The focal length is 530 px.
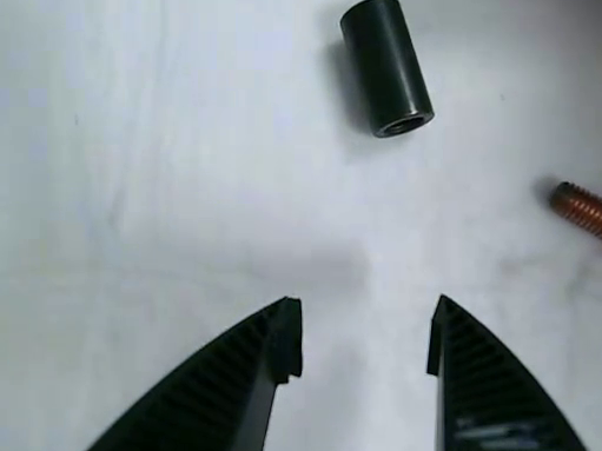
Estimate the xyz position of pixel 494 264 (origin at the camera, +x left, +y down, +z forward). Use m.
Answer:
(-0.059, 0.012, 0.160)

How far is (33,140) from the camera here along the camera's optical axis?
6.97 inches

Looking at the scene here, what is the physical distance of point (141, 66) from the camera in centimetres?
17.9

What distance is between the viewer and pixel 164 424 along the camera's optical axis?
0.092 m

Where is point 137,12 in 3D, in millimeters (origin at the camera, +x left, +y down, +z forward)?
(54, -71, 182)

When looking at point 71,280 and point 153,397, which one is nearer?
point 153,397

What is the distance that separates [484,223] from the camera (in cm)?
16.2

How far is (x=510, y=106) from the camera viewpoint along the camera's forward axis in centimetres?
16.7

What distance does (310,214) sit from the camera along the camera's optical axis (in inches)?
6.56

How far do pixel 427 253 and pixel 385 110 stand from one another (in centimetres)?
4.5

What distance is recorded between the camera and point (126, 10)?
0.599ft

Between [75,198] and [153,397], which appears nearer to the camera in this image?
[153,397]

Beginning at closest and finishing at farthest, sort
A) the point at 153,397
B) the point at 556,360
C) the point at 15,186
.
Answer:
the point at 153,397, the point at 556,360, the point at 15,186

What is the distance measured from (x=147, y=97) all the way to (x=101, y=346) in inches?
3.15

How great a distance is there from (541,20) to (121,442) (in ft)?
0.549

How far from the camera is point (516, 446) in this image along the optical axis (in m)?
0.082

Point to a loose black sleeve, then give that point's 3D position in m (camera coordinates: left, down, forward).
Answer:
[385,65], at (-0.024, -0.046, 0.152)

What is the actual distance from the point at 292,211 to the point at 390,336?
0.049m
